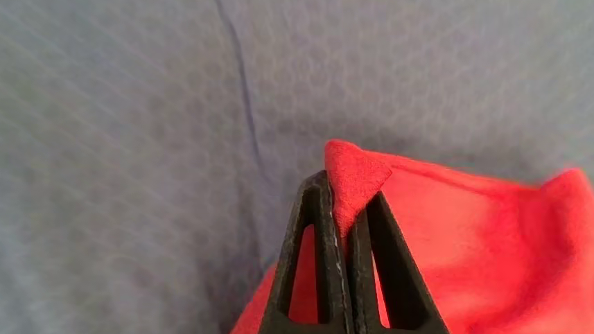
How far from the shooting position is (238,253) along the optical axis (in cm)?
15.2

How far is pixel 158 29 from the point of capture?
16.0cm

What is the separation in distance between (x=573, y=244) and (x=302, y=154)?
9.8cm

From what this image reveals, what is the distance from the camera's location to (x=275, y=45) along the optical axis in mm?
166

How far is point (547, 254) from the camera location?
157 mm

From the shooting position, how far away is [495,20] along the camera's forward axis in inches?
7.11

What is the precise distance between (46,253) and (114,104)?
0.053 meters

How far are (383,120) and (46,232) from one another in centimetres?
12.2

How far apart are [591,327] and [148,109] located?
17.2cm

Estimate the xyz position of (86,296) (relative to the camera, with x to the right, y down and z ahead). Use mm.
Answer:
(-66, 41, 139)

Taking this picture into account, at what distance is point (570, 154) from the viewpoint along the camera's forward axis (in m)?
0.188

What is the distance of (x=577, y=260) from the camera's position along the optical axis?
14.9cm

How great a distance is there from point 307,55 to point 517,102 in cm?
8.6

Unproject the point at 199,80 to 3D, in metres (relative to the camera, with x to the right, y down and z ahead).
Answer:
(-0.034, -0.030, 0.161)

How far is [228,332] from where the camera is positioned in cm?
14.9

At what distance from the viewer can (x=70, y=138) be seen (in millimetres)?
151

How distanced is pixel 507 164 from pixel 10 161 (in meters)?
0.182

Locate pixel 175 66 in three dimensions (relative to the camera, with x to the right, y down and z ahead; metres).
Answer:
(-0.042, -0.035, 0.160)
